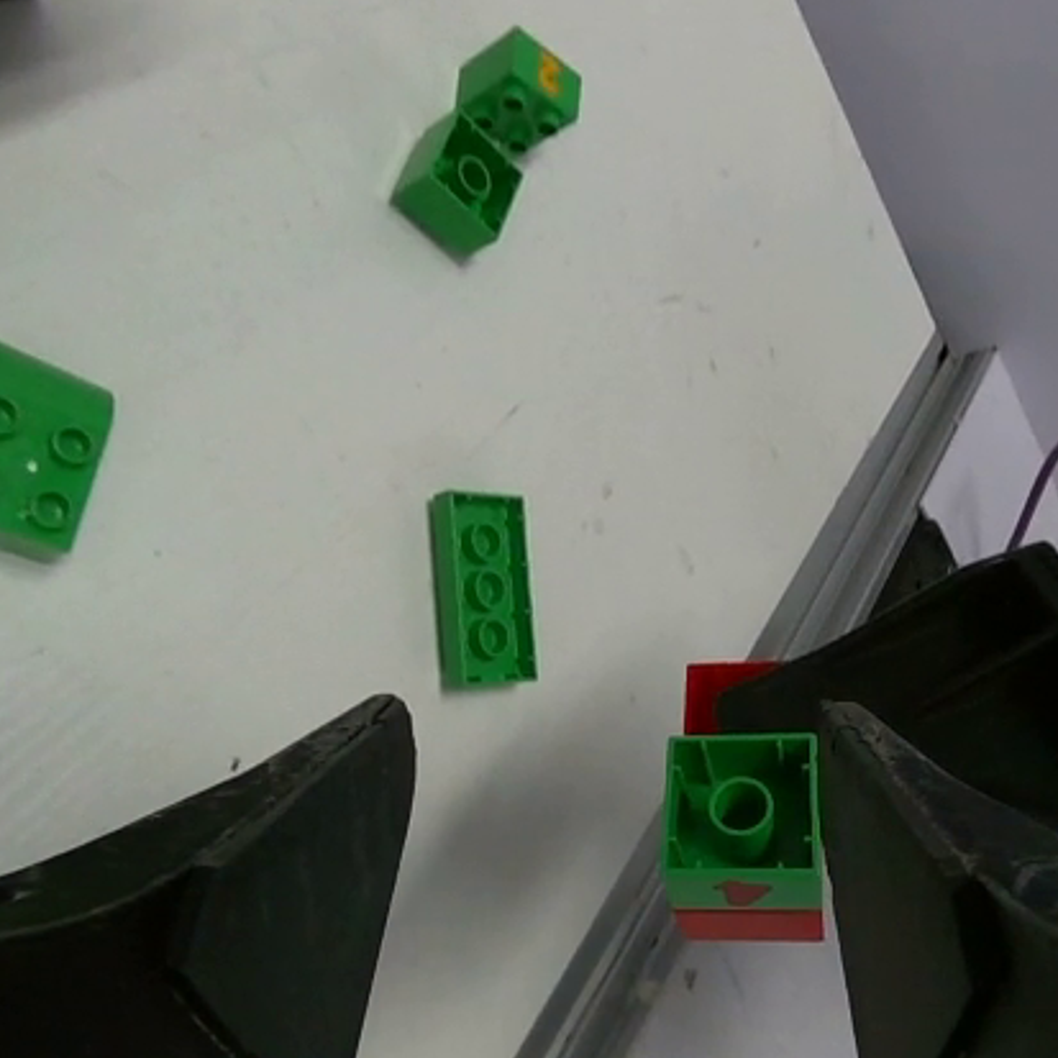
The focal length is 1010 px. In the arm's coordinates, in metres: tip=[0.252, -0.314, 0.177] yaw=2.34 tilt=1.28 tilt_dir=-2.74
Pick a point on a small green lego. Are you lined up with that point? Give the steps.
Small green lego: pixel (3, 477)
Going straight down, the gripper lands at: (140, 768)
Error right in the image ≈ -0.046 m
Error up in the image ≈ 0.061 m
Image right, in the arm's axes = (cos(yaw), sin(yaw)) = (cos(2.34), sin(2.34)) = (-0.696, 0.718)
Image up, in the arm's axes = (-sin(yaw), cos(yaw)) = (-0.718, -0.696)
Move = error right × image right + error up × image up = -0.046 × (-0.696, 0.718) + 0.061 × (-0.718, -0.696) = (-0.012, -0.075) m
Target = tip + move = (0.252, -0.314) + (-0.012, -0.075) = (0.240, -0.389) m
Length of the move = √((-0.012)² + (-0.075)²) = 0.076 m
Lined up (within 0.02 m)? 0.076 ≥ 0.02, so no
